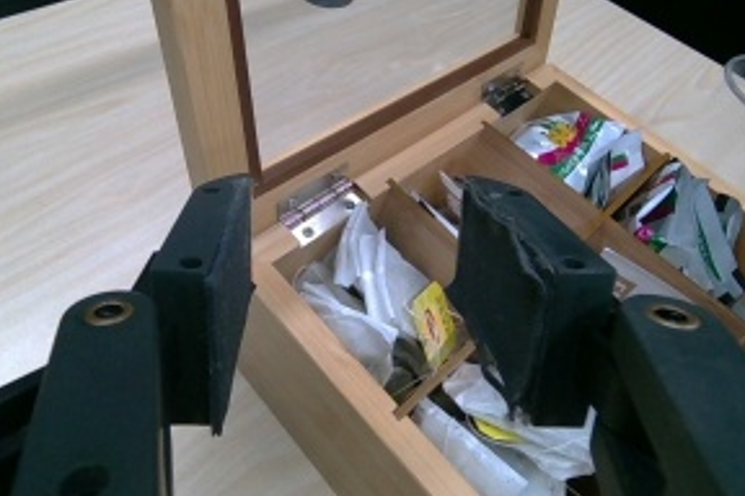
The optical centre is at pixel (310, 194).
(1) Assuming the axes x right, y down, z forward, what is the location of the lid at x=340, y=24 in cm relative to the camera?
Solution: (1.1, -6.4, 21.3)
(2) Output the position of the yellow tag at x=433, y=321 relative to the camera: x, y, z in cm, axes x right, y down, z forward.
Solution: (4.8, 5.0, 21.8)
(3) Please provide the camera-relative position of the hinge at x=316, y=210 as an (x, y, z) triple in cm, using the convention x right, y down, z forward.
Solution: (0.3, 0.7, 22.7)
